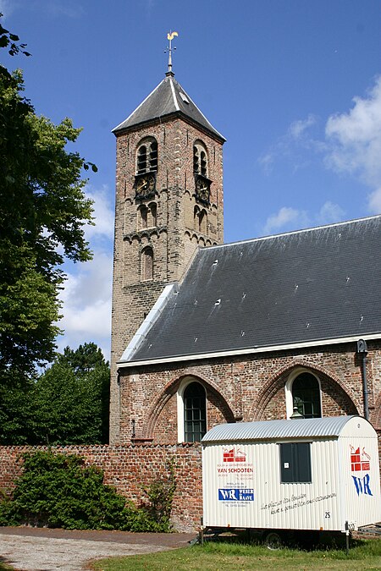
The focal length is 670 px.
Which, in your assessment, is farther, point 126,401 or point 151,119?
point 151,119

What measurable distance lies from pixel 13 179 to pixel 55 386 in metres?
25.7

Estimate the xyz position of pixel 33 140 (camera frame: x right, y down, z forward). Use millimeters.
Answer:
(-1932, -1791, 8211)

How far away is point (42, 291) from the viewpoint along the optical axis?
21.2 m

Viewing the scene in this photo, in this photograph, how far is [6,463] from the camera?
1916 centimetres

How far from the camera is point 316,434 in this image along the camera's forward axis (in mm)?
13047

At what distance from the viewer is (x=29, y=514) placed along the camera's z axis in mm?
18250

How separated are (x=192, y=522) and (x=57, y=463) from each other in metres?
4.28

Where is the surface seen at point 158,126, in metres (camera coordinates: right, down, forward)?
(-1.43, -7.15, 30.00)

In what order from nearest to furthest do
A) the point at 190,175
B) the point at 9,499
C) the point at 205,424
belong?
1. the point at 9,499
2. the point at 205,424
3. the point at 190,175

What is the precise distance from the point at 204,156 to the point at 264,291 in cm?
965

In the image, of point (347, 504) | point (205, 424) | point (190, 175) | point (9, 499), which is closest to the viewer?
point (347, 504)

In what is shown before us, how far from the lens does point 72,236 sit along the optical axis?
23.5 meters

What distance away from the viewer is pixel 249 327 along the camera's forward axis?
74.2 ft

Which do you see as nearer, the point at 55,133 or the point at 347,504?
the point at 347,504

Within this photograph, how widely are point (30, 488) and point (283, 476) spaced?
8212 mm

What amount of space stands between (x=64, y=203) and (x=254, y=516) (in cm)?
1289

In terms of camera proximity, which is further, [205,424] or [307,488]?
[205,424]

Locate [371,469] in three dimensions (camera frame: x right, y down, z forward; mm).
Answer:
(3763, 3825, 13898)

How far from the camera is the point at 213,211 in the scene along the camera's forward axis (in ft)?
100

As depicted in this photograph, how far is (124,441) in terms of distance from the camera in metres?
23.8

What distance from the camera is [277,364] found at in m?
21.1

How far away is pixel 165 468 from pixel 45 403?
1541cm
